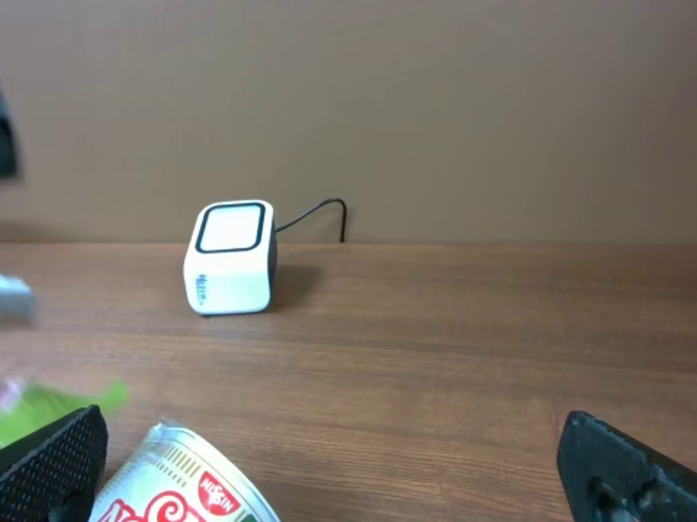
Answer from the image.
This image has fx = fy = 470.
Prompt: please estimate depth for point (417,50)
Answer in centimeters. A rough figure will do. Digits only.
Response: 52

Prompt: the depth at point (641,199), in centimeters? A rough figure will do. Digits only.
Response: 56

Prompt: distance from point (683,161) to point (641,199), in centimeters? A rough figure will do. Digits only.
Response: 6

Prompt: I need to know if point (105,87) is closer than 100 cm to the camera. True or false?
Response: True

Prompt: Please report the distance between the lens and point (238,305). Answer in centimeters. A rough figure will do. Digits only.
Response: 49

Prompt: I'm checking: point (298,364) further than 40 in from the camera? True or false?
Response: False

